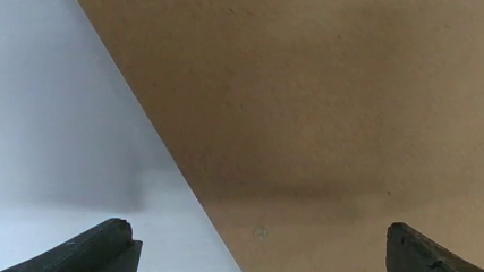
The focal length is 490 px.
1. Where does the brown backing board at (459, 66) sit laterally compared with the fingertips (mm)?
54 mm to the right
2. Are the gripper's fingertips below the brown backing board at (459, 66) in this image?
yes
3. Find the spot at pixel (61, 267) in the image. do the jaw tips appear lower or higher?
higher
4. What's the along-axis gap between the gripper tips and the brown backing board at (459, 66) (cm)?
2.3 cm
